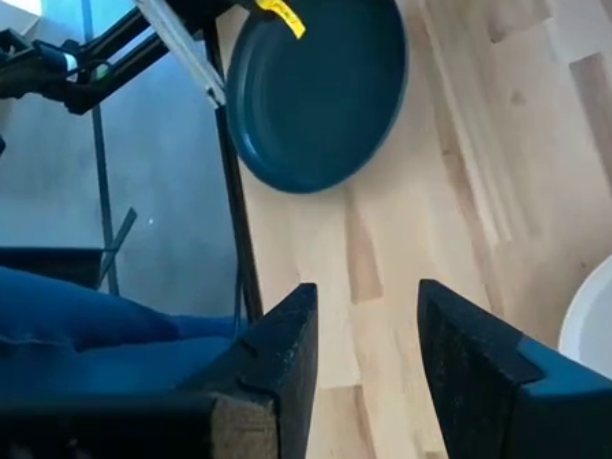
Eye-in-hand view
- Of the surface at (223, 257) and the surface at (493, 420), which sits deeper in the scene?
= surface at (223, 257)
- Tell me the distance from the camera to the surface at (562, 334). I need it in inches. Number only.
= 11.3
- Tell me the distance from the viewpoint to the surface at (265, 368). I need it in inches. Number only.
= 2.5
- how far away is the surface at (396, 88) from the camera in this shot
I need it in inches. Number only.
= 14.2
